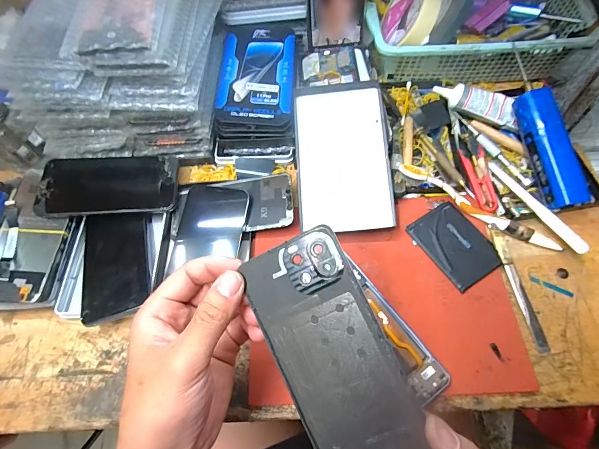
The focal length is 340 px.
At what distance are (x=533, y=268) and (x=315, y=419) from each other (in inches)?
10.86

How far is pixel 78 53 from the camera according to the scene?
32.0 centimetres

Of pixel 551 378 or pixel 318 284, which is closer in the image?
pixel 318 284

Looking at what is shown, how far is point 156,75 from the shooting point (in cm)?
34.9

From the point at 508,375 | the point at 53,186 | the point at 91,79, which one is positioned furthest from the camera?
the point at 53,186

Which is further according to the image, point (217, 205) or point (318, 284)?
point (217, 205)

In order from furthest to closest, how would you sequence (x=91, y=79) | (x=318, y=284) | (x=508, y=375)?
(x=91, y=79)
(x=508, y=375)
(x=318, y=284)

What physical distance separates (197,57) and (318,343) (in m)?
0.320

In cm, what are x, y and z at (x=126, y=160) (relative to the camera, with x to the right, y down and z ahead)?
(-21.6, -8.0, 42.7)

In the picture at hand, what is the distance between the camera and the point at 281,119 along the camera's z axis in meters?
0.409

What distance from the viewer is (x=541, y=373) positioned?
1.016ft

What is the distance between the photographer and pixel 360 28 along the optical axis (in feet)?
1.509

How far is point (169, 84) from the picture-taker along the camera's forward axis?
13.96 inches

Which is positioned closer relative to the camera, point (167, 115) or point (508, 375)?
point (508, 375)

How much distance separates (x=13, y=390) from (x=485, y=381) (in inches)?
17.33

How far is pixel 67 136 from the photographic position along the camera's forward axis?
15.68 inches

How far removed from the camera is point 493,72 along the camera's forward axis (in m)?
0.448

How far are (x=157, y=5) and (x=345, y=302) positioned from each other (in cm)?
35.0

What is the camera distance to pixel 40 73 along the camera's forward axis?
1.098 ft

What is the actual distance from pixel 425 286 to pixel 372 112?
20.7 centimetres

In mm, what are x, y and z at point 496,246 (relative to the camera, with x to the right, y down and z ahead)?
(203, 23, 353)

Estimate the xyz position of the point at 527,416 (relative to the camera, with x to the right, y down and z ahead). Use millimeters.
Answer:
(479, 403, 721)

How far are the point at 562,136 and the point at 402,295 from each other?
23.9 cm
